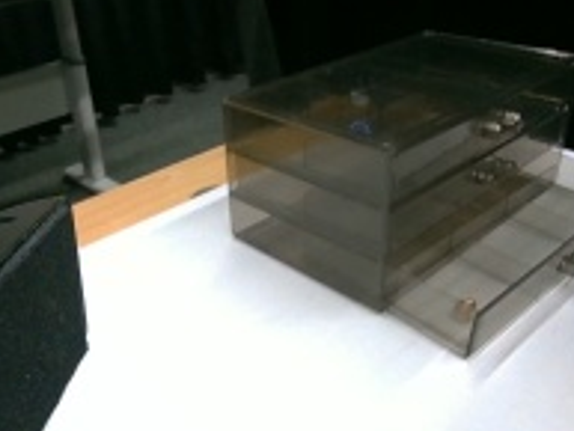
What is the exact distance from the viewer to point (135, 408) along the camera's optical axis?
1.058 ft

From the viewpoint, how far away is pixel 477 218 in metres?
0.440

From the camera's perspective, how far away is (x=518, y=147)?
0.451 m

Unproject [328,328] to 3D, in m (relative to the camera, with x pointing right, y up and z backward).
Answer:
(0.024, -0.066, -0.375)

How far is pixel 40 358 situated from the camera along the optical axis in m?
0.081

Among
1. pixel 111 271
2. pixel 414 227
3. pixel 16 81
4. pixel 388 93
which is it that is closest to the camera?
pixel 414 227

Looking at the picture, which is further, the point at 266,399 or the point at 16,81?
the point at 16,81

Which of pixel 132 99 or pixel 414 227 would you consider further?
pixel 132 99

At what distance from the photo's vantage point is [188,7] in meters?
2.608

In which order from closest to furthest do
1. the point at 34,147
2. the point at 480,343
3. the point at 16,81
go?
the point at 480,343, the point at 16,81, the point at 34,147

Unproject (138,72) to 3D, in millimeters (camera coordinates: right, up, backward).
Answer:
(-572, 546, -2535)

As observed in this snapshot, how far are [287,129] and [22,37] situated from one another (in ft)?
6.584

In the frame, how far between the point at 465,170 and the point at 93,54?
220.1 centimetres

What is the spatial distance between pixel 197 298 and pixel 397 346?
5.06 inches

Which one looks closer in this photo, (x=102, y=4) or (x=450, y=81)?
(x=450, y=81)

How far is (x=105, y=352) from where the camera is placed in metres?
0.362

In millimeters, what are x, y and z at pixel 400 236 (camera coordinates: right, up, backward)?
(65, -12, -372)

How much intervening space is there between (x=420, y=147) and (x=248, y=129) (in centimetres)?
11.2

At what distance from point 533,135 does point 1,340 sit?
1.477 feet

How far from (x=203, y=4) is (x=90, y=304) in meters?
2.428

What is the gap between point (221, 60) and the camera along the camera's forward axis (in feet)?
9.205

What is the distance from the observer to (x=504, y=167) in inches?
17.49

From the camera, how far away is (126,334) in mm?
376
